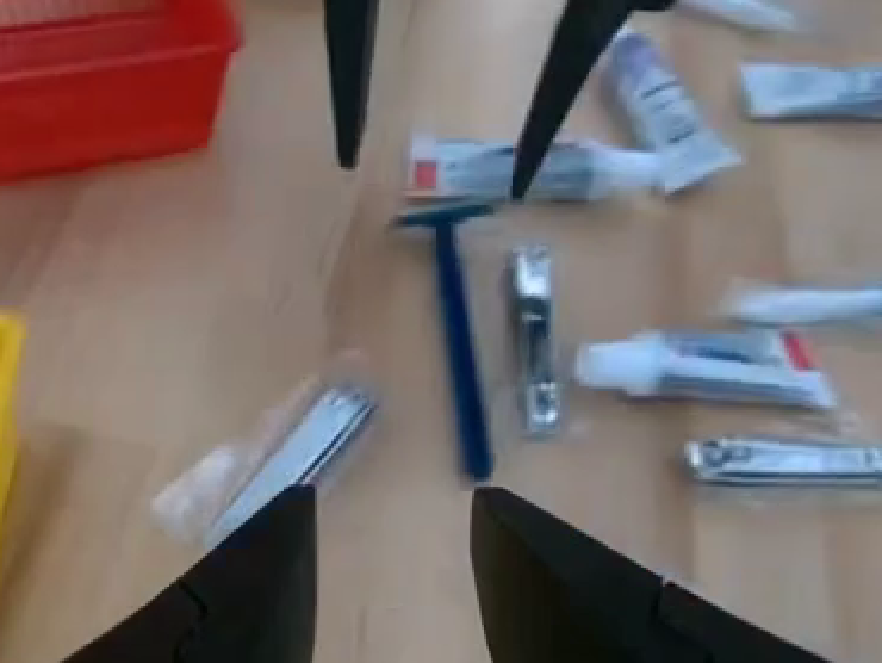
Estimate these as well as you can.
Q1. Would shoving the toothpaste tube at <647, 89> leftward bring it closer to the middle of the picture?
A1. yes

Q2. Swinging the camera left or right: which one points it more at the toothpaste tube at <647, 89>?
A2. right

